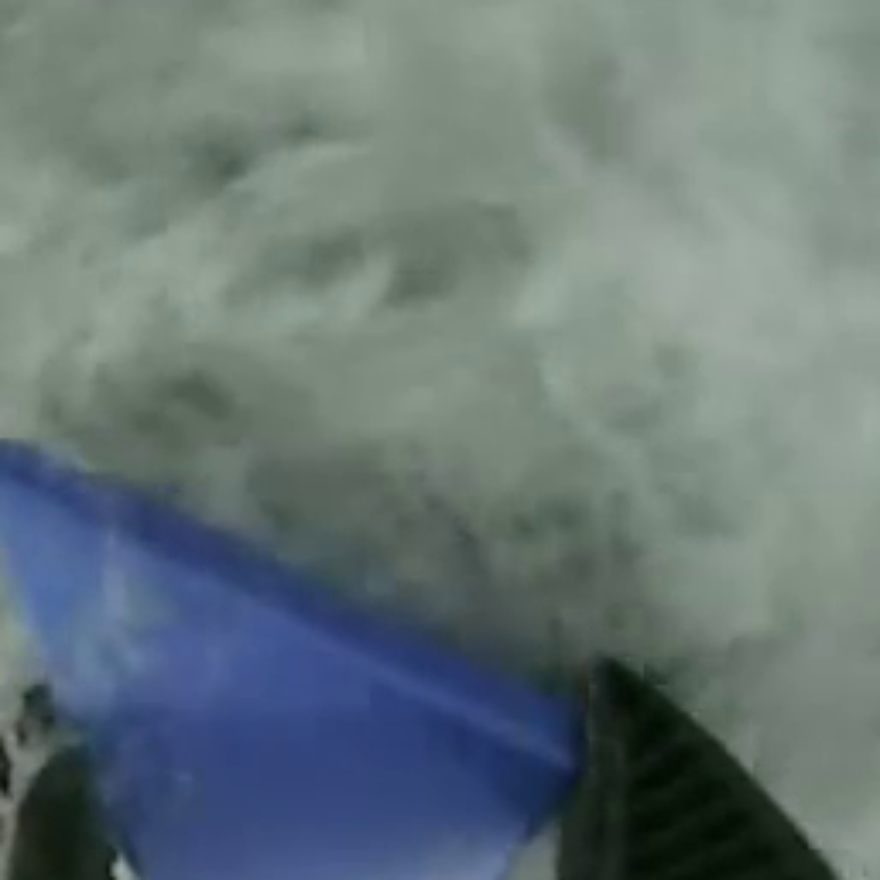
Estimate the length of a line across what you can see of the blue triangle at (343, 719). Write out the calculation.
Actual size ≈ 3.0 cm
Edges: (111, 820), (478, 661)
Size in the image = √((478 - 111)² + (820 - 661)²) = 400 px
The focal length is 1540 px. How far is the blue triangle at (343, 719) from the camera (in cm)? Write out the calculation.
Distance from the camera = focal length · actual size / size in the image = 1540 · 3.0 / 400 = 11.6 cm
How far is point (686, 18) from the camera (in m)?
0.11
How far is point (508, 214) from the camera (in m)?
0.11
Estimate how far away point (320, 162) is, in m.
0.11
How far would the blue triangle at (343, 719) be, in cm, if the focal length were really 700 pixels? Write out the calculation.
Distance from the camera = focal length · actual size / size in the image = 700 · 3.0 / 400 = 5.2 cm
